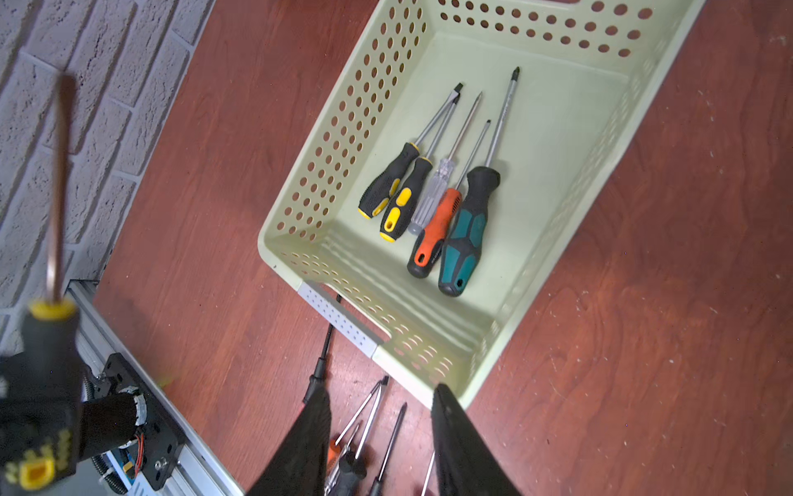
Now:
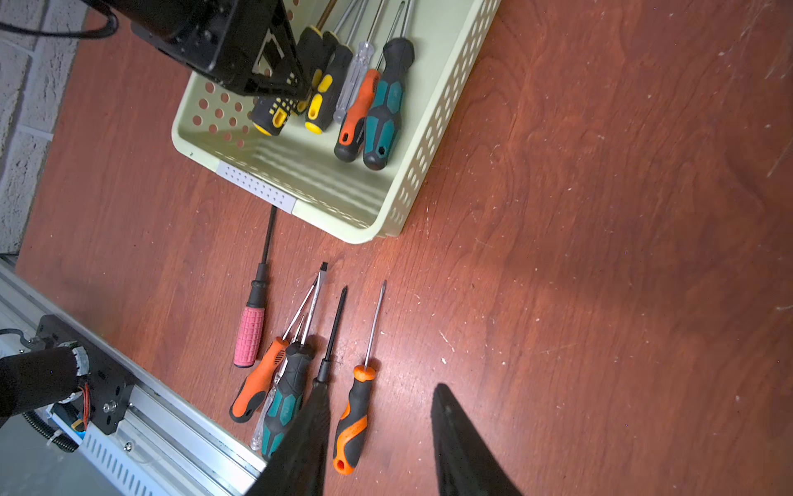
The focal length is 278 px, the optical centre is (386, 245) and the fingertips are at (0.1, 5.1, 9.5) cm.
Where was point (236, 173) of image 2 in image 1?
[317, 299]
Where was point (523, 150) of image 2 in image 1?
[616, 304]
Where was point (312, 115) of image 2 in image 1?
[388, 227]
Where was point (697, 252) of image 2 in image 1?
out of view
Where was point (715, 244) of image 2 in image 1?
out of view
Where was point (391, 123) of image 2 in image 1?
[472, 258]
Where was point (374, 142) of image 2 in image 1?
[453, 274]
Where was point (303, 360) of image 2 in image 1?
[356, 478]
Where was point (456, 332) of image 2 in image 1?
[525, 490]
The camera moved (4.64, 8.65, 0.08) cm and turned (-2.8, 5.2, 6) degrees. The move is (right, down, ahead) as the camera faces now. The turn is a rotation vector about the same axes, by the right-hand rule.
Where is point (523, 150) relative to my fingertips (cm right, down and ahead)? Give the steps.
Match in image 1: (616, 304)
Lens distortion: small, but non-square pixels can throw off triangulation
Estimated depth ≈ 22.9 cm
Right of the camera ≈ 11.3 cm
Down from the camera ≈ -7.3 cm
Offset = (right, down, depth) - fingertips = (11.3, -7.3, 22.9) - (0.1, 5.1, 9.5) = (11.2, -12.4, 13.4) cm
Would closing now pinch that exact spot? no
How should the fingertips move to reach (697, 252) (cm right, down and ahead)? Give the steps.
Match in image 1: out of view, so can't triangulate
Estimated depth ≈ 19.1 cm
Right of the camera = (x - centre x) · depth / focal length = (697 - 386) · 19.1 / 278 = 21.4 cm
Down from the camera = (y - centre y) · depth / focal length = (252 - 245) · 19.1 / 278 = 0.5 cm
Offset = (right, down, depth) - fingertips = (21.4, 0.5, 19.1) - (0.1, 5.1, 9.5) = (21.3, -4.6, 9.6) cm
Would closing now pinch that exact spot? no
